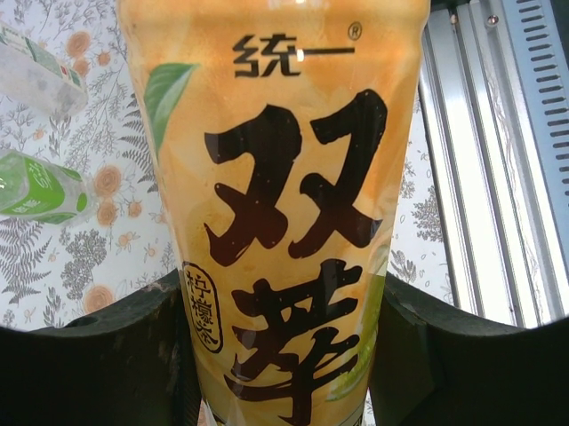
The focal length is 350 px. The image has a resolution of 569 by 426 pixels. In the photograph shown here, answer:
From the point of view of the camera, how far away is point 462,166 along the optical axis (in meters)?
0.330

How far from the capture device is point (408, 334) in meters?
0.078

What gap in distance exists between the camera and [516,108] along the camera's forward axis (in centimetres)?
32.7

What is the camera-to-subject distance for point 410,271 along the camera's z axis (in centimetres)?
32.5

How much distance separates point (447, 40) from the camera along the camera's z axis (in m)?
0.355

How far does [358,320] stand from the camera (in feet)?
0.277

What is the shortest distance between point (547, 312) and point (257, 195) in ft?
1.107

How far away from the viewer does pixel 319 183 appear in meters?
0.061

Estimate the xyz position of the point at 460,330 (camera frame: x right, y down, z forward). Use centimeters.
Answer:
(3.6, 2.4, 7.0)

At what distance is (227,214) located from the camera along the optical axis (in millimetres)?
64

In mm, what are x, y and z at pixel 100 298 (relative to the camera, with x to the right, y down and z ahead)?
(-210, 99, 402)

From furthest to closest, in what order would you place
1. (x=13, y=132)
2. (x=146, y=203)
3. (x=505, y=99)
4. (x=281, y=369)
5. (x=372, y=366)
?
(x=13, y=132) → (x=146, y=203) → (x=505, y=99) → (x=372, y=366) → (x=281, y=369)

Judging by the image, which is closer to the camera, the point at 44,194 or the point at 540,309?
the point at 540,309

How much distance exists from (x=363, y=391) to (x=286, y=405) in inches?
1.07

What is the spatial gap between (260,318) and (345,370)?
0.103ft

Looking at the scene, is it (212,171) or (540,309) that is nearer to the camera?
(212,171)

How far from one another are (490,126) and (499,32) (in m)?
0.099
